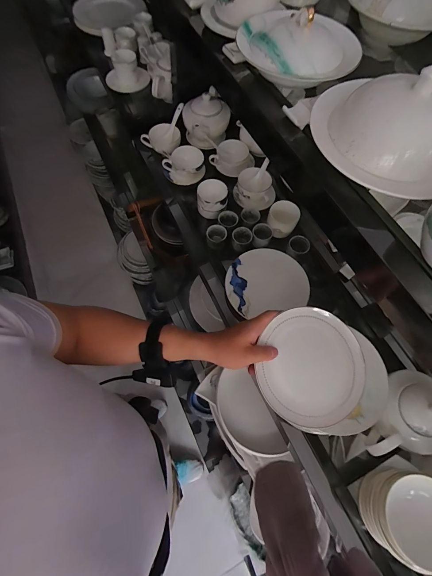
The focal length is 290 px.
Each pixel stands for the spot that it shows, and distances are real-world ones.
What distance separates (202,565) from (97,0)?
2516 mm

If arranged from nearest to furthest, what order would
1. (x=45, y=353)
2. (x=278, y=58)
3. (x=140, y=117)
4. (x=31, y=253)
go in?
(x=45, y=353)
(x=278, y=58)
(x=140, y=117)
(x=31, y=253)

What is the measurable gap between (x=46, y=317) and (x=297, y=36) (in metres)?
0.49

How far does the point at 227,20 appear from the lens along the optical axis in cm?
45.5

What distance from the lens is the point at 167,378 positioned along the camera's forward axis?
468mm

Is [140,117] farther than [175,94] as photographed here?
Yes

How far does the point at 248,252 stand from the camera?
2.275ft

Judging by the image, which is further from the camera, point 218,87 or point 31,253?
point 31,253

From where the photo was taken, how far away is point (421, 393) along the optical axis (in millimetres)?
490

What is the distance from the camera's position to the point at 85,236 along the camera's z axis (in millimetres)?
2012

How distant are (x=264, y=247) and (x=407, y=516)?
1.773 feet

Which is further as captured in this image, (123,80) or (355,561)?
(123,80)

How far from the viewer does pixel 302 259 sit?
93.2 cm

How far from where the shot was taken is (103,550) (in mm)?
248

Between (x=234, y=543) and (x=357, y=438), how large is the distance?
3.001 ft

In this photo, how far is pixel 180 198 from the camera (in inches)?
34.09

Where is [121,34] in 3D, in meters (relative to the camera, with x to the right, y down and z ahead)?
(-0.358, -0.958, 1.080)

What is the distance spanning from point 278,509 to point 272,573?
0.06 meters

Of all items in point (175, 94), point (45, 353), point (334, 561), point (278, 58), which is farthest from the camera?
point (175, 94)

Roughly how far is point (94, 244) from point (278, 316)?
1.84 metres

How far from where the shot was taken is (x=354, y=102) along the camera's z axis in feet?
1.10

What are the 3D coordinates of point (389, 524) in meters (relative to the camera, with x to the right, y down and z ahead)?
(0.257, 0.351, 0.424)

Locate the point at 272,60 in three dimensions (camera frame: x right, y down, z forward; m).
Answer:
(0.075, -0.298, 0.375)
